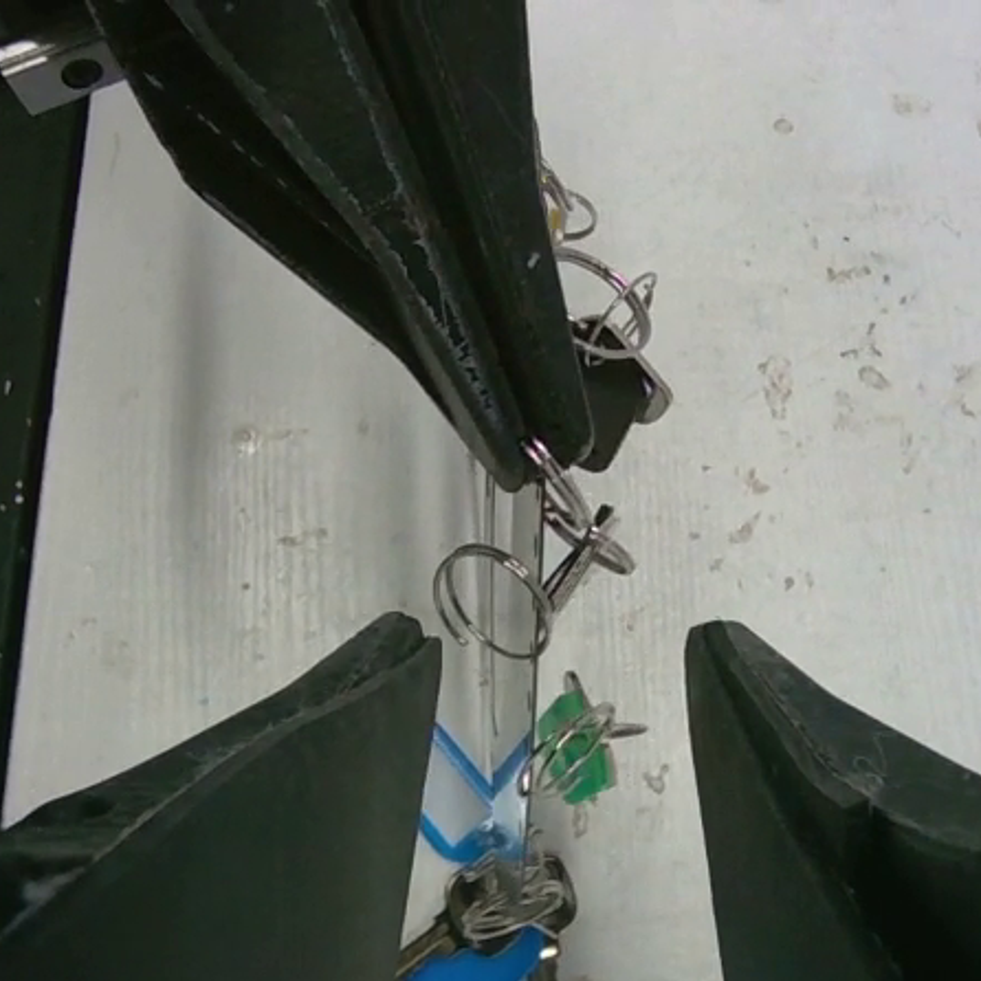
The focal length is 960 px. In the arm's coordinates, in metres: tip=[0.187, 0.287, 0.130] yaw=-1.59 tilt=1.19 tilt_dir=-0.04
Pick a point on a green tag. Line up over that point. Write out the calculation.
Green tag: pixel (579, 770)
Going straight down, the gripper lands at: (535, 732)
Offset right in the picture ~ 0.012 m
Offset up in the picture ~ -0.010 m
Picture right, in the arm's axes = (cos(yaw), sin(yaw)) = (cos(-1.59), sin(-1.59)) = (-0.019, -1.000)
Picture up, in the arm's axes = (-sin(yaw), cos(yaw)) = (1.000, -0.019)
Move = offset right * picture right + offset up * picture up = 0.012 * (-0.019, -1.000) + (-0.010) * (1.000, -0.019) = (-0.010, -0.012) m
Goal = tip + move = (0.187, 0.287) + (-0.010, -0.012) = (0.177, 0.275) m
Length of the move = sqrt((-0.010)**2 + (-0.012)**2) = 0.016 m
Lined up before moving (within 0.02 m)? 0.016 < 0.02, so yes
